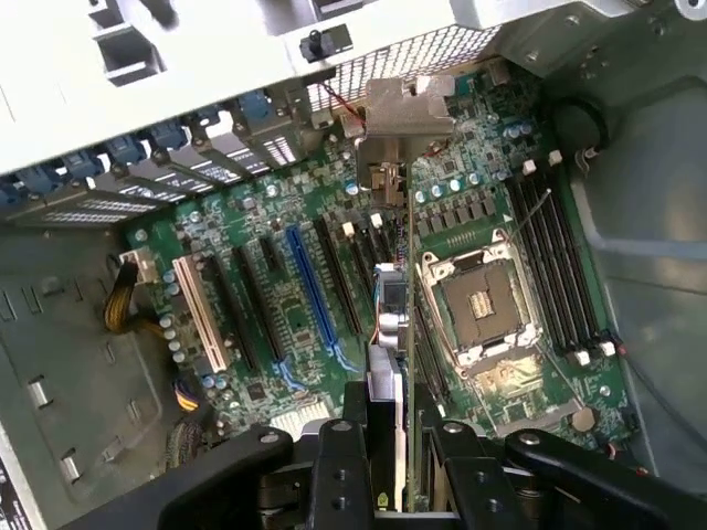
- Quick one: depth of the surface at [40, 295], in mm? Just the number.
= 219
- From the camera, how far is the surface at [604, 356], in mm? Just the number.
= 315
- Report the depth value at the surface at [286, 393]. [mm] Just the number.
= 324
